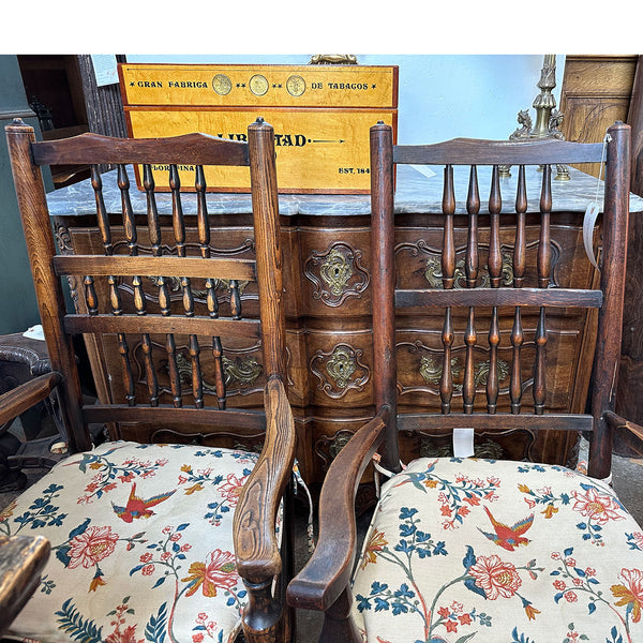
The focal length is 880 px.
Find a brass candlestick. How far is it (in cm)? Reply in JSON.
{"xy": [542, 117], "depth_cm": 215.5}
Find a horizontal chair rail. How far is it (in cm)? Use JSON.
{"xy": [140, 150], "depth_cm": 159.5}
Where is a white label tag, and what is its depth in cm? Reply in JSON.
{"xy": [589, 232], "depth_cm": 162.5}
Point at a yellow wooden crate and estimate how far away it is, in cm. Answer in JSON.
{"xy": [284, 102], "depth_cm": 187.6}
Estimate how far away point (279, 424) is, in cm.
149.7
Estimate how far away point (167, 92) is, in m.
1.858
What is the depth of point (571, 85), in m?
2.762
